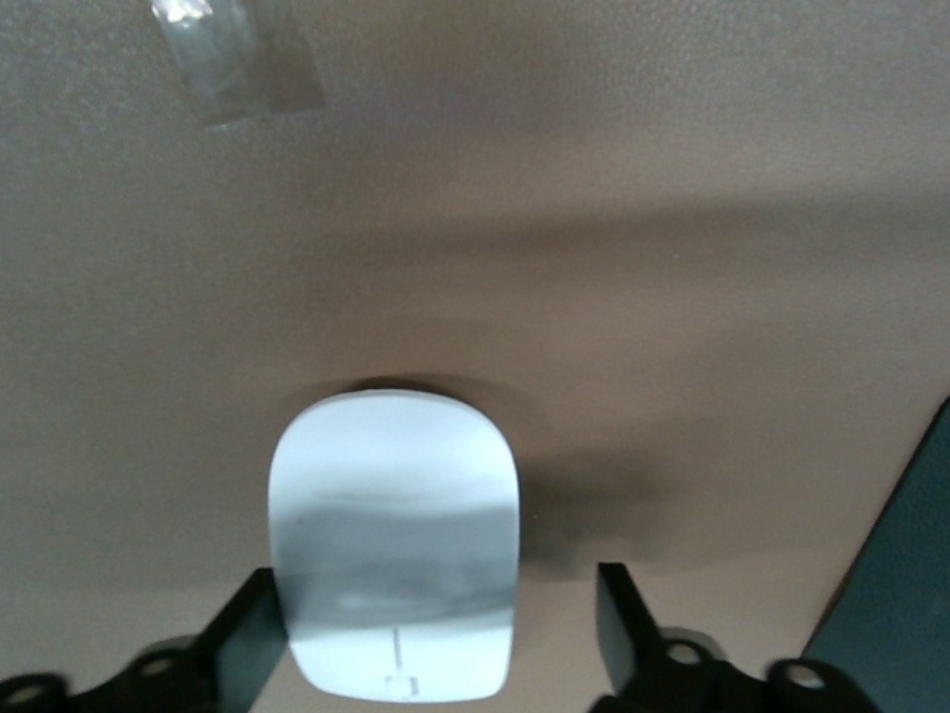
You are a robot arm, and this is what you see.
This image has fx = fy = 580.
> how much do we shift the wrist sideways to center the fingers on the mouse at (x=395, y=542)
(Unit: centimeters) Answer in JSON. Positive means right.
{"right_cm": -1}
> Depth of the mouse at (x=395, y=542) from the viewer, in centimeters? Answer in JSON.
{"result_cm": 14}
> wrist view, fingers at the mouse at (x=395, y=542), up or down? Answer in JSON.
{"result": "up"}
